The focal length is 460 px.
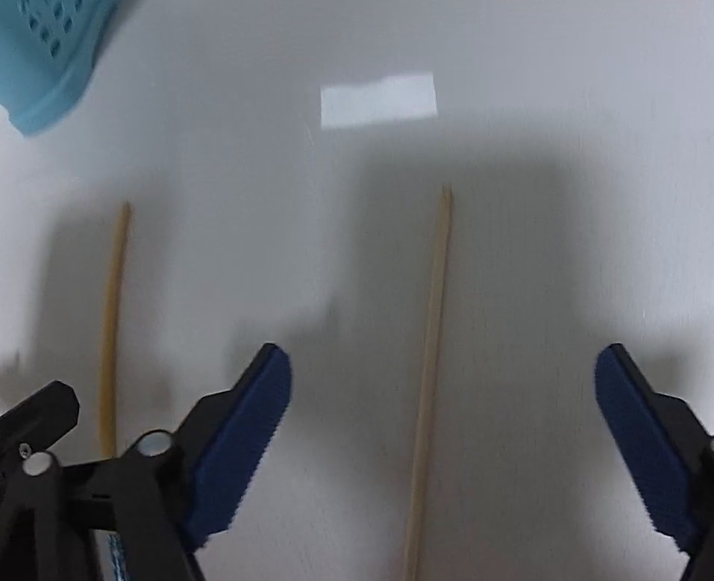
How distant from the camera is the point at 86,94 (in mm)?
263

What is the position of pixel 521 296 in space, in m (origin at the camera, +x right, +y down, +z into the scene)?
(0.060, 0.003, 0.162)

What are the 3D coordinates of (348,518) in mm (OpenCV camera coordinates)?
(-6, 83, 154)

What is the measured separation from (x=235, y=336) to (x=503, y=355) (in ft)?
0.345

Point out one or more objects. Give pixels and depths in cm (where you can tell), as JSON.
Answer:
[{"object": "perforated light-blue plastic utensil holder", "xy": [26, 16]}, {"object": "glossy white tabletop", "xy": [586, 60], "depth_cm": 18.4}, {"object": "plain slender wooden chopstick", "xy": [425, 389], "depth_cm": 16.0}]

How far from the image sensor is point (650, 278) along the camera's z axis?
0.495ft

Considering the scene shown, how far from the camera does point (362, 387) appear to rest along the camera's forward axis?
0.546 ft

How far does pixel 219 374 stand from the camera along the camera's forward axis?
181 mm

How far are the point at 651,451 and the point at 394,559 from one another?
10.9cm

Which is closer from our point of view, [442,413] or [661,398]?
[661,398]

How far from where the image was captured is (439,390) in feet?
0.524

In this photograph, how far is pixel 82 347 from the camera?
7.96 inches

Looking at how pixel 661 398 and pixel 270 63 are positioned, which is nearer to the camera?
pixel 661 398

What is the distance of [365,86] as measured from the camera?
0.206 metres

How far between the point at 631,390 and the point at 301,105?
0.624ft

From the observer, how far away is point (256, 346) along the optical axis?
0.180m

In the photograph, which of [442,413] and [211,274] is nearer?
[442,413]

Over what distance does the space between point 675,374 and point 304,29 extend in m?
0.250
